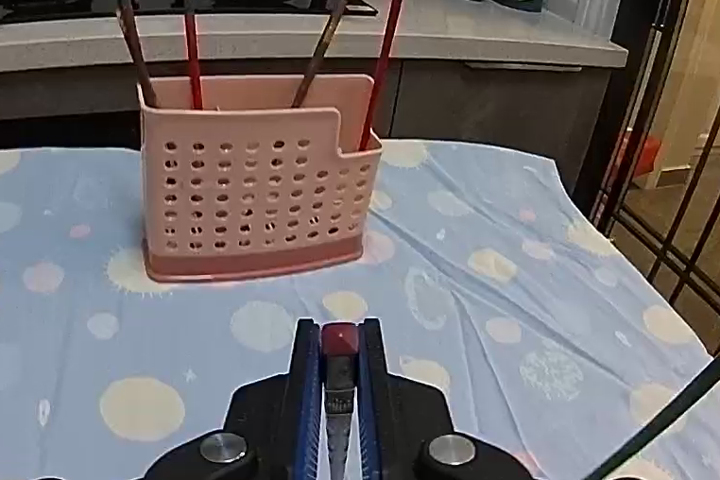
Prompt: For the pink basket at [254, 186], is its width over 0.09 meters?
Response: Yes.

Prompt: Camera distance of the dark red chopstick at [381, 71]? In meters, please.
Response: 0.460 meters.

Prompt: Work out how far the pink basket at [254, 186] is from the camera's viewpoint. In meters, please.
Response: 0.422 meters.

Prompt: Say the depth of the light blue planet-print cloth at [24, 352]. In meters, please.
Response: 0.349 meters.

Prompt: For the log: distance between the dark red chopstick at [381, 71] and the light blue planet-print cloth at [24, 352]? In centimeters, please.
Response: 34.4 centimeters.

